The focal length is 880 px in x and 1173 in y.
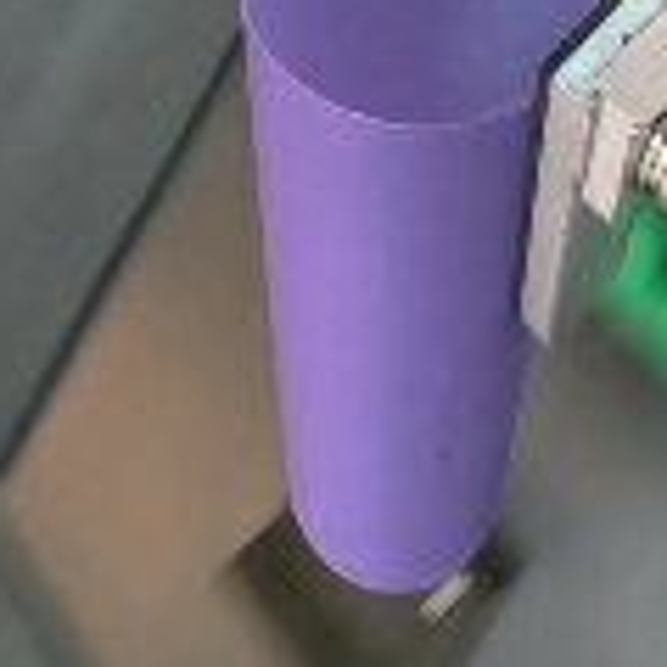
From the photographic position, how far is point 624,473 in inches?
16.97

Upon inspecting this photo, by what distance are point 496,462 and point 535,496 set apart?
30.4 centimetres

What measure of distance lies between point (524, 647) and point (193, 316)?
0.246 metres

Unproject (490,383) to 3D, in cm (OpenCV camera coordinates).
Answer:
(2.5, 0.6, 13.8)

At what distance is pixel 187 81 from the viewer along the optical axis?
543 mm

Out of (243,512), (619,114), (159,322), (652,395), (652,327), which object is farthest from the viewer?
(159,322)

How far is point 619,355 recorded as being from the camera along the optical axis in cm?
43.7

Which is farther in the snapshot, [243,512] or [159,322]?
[159,322]

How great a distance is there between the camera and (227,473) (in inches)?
20.76

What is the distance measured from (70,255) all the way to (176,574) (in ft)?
0.540

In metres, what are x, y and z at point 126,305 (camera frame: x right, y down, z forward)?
(-0.131, -0.014, 0.567)

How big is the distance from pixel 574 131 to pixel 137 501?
484 mm

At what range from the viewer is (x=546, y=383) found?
45.2 centimetres

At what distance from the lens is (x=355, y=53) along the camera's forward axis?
0.357 ft

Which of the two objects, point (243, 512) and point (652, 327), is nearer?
point (652, 327)

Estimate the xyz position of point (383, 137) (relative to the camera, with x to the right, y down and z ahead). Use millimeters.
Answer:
(6, -18, 104)

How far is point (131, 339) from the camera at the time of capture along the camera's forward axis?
0.564 meters

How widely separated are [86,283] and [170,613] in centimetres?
16.5

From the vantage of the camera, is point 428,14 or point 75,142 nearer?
point 428,14

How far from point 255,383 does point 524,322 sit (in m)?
0.397

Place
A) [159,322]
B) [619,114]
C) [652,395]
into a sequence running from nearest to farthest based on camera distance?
[619,114], [652,395], [159,322]

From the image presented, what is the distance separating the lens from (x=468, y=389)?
0.445 feet

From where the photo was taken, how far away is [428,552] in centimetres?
16.2
